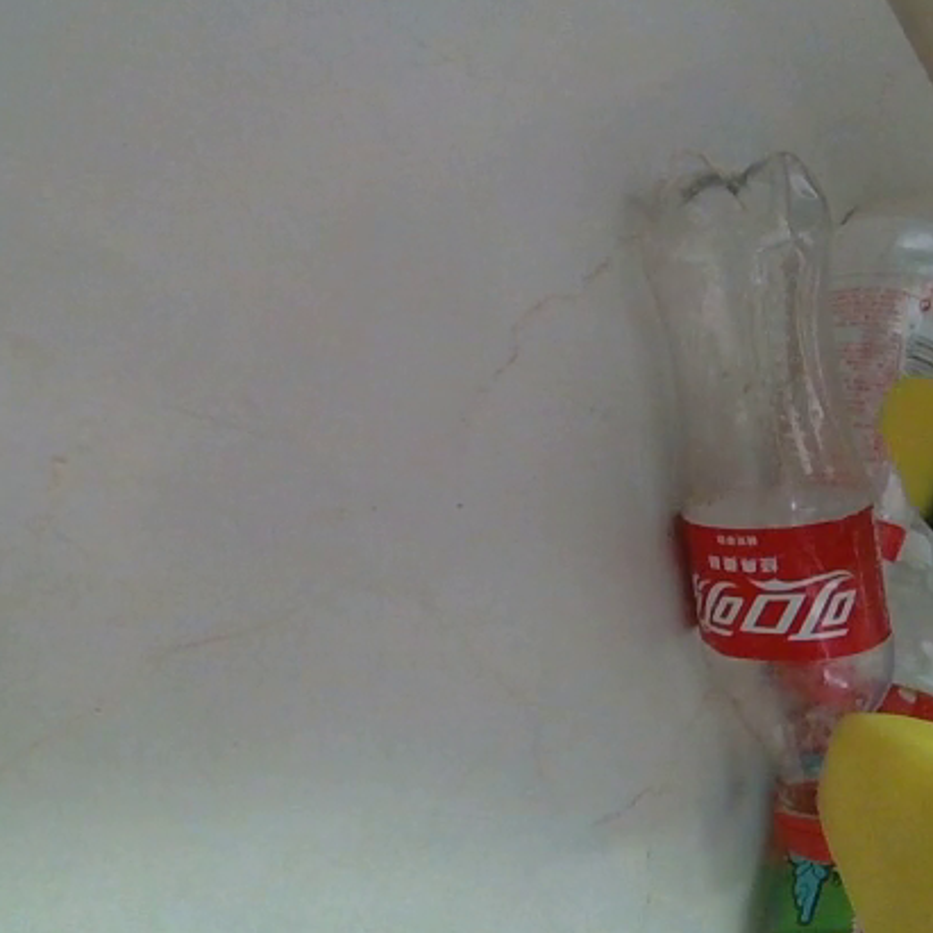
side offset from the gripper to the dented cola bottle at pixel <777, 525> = Right by 13.2 centimetres
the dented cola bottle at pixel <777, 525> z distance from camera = 28.4 centimetres
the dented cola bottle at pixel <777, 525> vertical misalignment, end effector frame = Down by 7.8 centimetres
